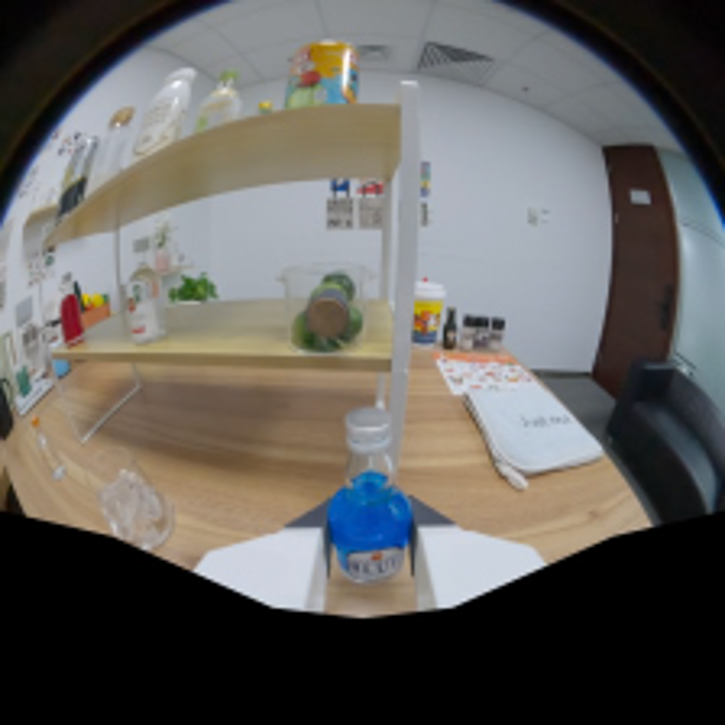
the blue syrup bottle seen at (370, 525) ↔ the surface at (279, 199) distance: 84 inches.
the shelf seen at (244, 153) ↔ the surface at (525, 305) distance: 92 inches.
the surface at (218, 192) ↔ the surface at (419, 325) distance: 19 inches.
the surface at (221, 487) ↔ the surface at (545, 393) distance: 20 inches.
how much farther the surface at (279, 199) is than the shelf seen at (244, 153): 61 inches.
